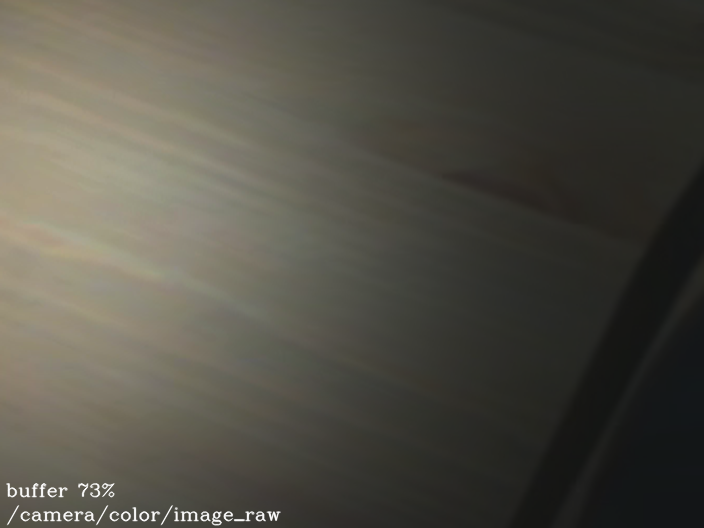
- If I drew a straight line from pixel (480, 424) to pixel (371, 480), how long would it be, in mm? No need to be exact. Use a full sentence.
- The real-world distance between pixel (480, 424) and pixel (371, 480) is approximately 24 mm.
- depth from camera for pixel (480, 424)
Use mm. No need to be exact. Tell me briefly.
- By my estimate, pixel (480, 424) is 247 mm from the camera.
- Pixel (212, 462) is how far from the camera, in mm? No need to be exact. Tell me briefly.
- The distance between the lens and pixel (212, 462) is 241 mm.
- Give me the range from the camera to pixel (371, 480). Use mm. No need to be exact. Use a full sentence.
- The distance from the camera to pixel (371, 480) comes out to 240 mm.
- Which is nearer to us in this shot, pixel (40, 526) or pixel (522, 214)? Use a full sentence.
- Comparing pixel (40, 526) and pixel (522, 214), the smaller distance from the camera belongs to pixel (40, 526).
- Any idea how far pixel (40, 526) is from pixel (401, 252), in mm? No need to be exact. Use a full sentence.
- A straight line from pixel (40, 526) to pixel (401, 252) would be 91 mm long.
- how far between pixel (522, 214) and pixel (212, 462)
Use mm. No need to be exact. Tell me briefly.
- The distance separating pixel (522, 214) and pixel (212, 462) is roughly 86 mm.
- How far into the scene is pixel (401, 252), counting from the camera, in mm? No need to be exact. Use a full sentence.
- From where the picture was taken, pixel (401, 252) is about 268 mm away.
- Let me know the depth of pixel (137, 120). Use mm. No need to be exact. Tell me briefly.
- Pixel (137, 120) has a depth from the camera of 284 mm.
